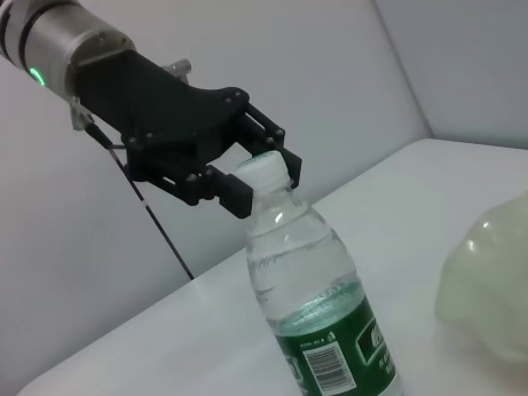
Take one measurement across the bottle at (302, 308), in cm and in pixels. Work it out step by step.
Real size ≈ 5.9 cm
Opposite edges: (269, 323), (361, 282)
Size in pixels = √((361 - 269)² + (323 - 282)²) = 101 px
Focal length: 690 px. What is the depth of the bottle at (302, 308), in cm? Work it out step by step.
Distance from the camera = focal length × real size / size in pixels = 690 × 5.9 / 101 = 40.3 cm
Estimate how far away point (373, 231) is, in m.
0.727
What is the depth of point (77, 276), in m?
0.830
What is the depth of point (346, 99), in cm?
88.6
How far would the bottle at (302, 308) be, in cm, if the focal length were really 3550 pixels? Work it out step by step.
Distance from the camera = focal length × real size / size in pixels = 3550 × 5.9 / 101 = 207.4 cm
